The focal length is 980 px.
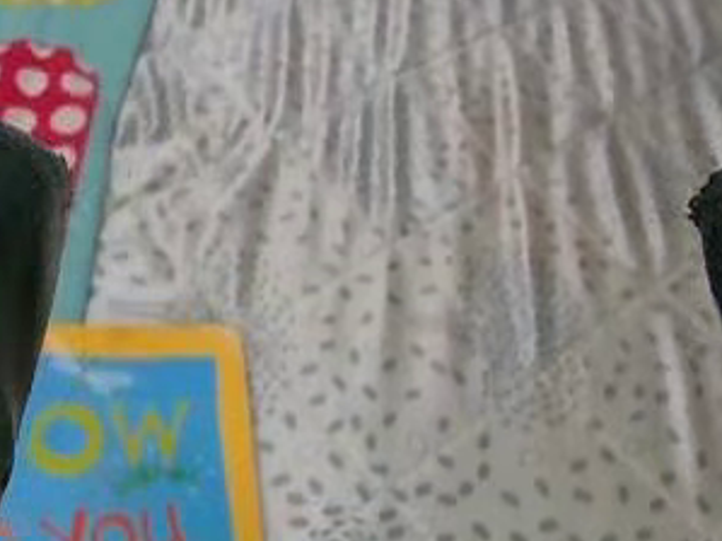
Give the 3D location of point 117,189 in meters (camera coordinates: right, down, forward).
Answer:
(-0.130, -0.043, 0.514)

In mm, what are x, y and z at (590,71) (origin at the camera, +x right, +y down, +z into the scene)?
(153, -134, 655)

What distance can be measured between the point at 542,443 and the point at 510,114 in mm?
222

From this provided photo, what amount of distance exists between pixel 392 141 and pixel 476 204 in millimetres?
63

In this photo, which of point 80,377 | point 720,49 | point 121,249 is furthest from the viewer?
point 720,49

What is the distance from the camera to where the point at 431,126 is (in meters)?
0.591

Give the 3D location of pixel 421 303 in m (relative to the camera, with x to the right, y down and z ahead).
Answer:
(0.030, 0.016, 0.510)

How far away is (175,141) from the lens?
1.784 feet

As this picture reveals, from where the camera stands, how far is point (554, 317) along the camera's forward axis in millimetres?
522

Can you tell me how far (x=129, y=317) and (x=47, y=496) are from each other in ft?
0.313

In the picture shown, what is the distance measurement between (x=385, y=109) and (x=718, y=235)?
1.632ft

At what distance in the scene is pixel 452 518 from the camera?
0.446 metres

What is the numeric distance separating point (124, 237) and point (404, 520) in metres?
0.194

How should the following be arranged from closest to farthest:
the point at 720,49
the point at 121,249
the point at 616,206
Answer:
1. the point at 121,249
2. the point at 616,206
3. the point at 720,49

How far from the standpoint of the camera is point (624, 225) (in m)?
0.573

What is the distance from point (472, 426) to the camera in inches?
18.67

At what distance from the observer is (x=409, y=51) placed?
63.0cm

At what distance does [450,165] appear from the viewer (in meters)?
0.575

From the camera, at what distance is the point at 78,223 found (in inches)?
19.36

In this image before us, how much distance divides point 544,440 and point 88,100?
0.993 feet

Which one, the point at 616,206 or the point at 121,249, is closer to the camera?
the point at 121,249

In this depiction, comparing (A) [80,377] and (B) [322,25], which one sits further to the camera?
(B) [322,25]

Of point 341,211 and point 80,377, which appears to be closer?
point 80,377
